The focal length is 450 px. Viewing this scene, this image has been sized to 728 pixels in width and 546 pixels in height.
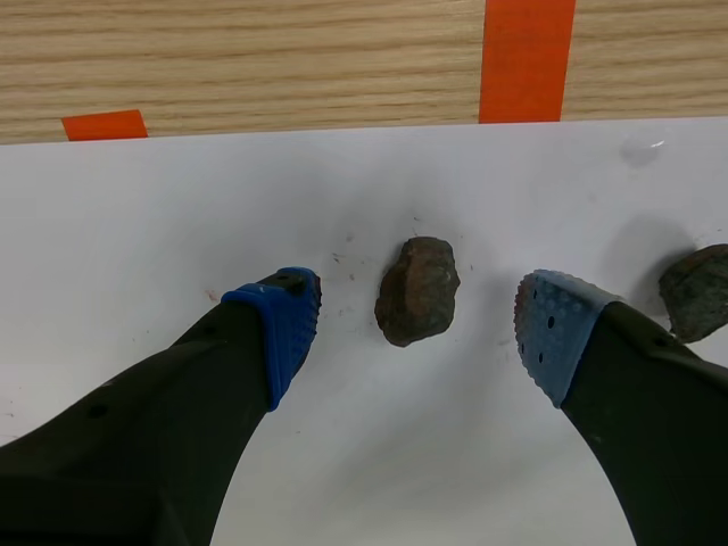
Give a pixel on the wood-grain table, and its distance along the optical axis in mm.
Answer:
(284,57), 106 mm

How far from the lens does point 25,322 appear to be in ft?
0.438

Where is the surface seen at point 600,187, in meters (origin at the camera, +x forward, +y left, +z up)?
(0.120, -0.062, 0.025)

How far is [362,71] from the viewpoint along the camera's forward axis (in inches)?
4.23

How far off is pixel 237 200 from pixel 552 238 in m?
0.087

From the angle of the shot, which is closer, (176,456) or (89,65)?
(176,456)

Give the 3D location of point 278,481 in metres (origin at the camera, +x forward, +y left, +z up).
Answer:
(0.163, 0.033, -0.073)

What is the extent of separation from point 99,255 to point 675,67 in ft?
0.519

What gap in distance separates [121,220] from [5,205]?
0.030m

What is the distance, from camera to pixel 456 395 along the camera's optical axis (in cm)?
14.7

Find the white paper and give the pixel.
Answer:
(341,193)

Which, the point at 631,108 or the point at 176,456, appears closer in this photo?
the point at 176,456

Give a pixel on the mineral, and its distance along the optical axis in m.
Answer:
(418, 290), 0.112 m

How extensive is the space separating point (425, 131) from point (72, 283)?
0.357ft

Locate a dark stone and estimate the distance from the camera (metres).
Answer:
[696,291], 0.114 metres

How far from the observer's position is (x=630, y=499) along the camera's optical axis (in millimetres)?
91

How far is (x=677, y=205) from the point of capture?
12.2cm

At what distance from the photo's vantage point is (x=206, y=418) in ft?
0.269

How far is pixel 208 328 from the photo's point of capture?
0.092 meters

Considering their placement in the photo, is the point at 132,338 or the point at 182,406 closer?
the point at 182,406

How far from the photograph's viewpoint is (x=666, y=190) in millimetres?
120
